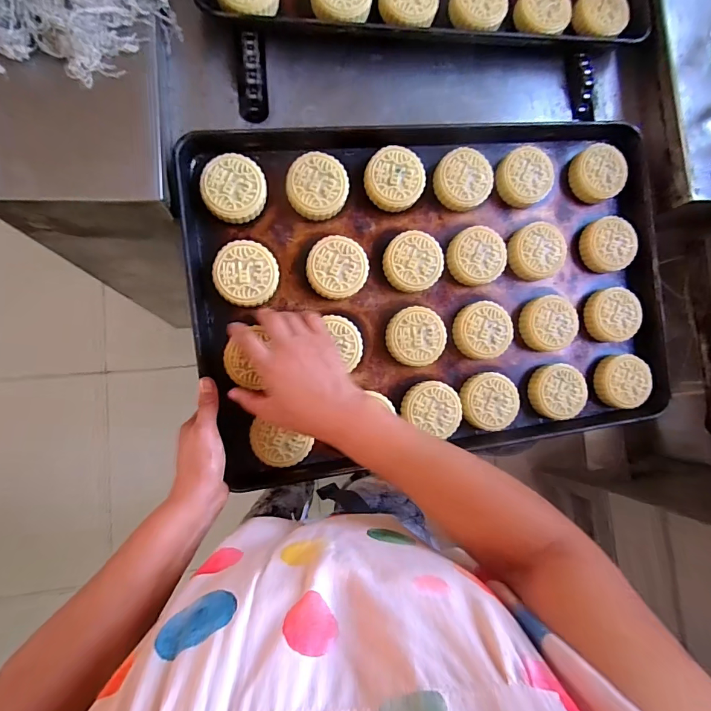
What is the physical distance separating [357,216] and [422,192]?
8.4cm

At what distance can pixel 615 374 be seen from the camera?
54.2 centimetres

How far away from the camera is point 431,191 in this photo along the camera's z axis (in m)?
0.519

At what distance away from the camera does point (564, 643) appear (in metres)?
0.231

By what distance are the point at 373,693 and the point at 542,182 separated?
54.9 cm

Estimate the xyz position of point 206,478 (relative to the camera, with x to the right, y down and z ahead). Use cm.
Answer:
(-14.0, 11.6, 38.6)

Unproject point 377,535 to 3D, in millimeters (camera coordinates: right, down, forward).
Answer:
(19, 153, 348)

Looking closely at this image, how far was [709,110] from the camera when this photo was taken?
54.8 cm

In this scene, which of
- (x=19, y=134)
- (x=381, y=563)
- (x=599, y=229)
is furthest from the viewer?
(x=599, y=229)

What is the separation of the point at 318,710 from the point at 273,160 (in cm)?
51.1

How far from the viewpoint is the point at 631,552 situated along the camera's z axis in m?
1.017

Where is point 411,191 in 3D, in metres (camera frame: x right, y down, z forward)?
(0.068, -0.198, 0.495)

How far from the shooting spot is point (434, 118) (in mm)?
551

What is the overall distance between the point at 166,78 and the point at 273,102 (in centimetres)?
12.4

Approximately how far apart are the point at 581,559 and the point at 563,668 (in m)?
0.088

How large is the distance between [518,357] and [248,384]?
345 mm

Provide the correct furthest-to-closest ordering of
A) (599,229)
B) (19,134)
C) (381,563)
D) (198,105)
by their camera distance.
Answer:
(599,229), (198,105), (19,134), (381,563)

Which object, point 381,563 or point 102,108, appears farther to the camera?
point 102,108

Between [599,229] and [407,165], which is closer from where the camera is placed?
[407,165]

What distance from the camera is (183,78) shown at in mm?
496

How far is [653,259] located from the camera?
0.545 m

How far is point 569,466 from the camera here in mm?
1442

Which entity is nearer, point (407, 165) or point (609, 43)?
point (407, 165)
